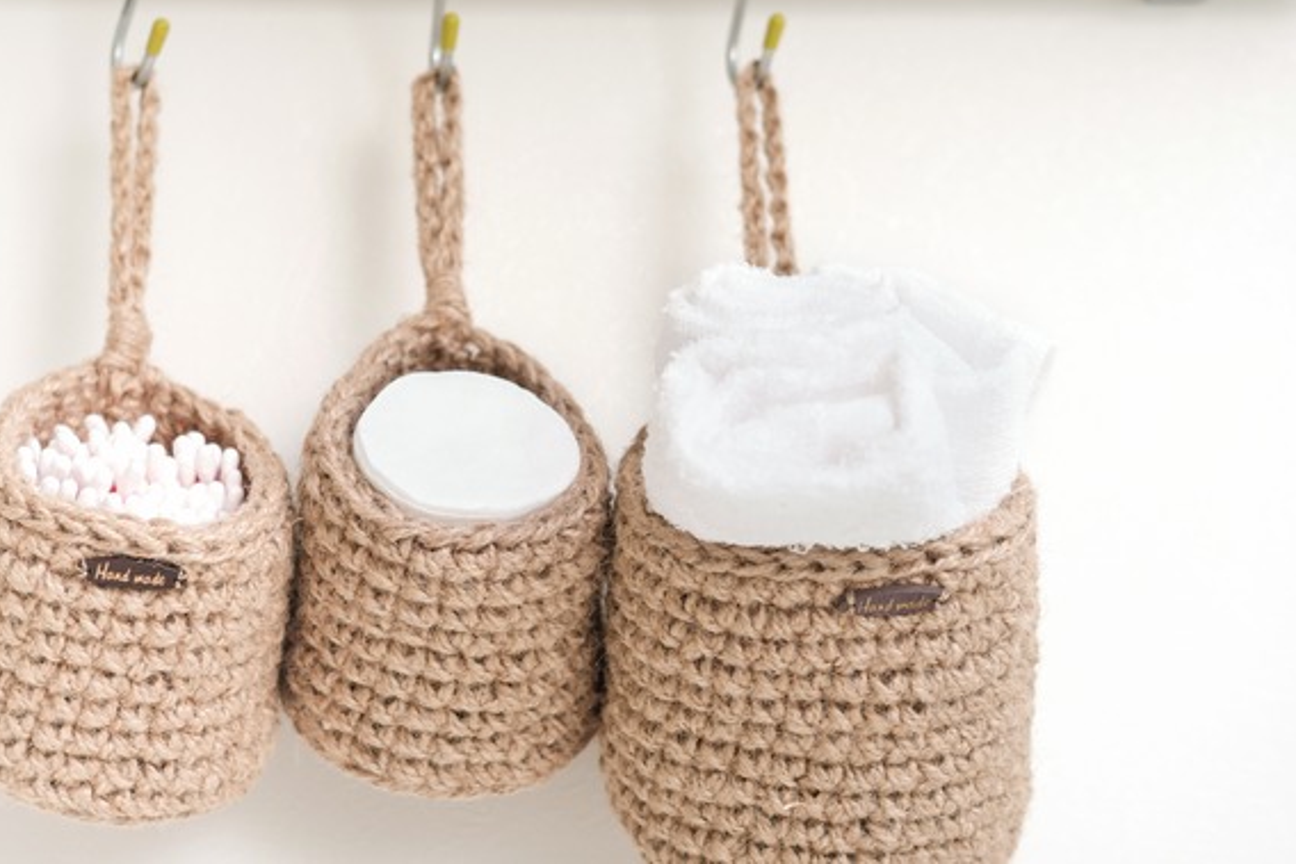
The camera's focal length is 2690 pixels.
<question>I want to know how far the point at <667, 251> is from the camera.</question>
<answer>37.8 inches</answer>
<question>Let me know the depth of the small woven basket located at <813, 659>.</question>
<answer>32.3 inches</answer>
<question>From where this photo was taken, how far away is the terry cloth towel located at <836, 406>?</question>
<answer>32.1 inches</answer>
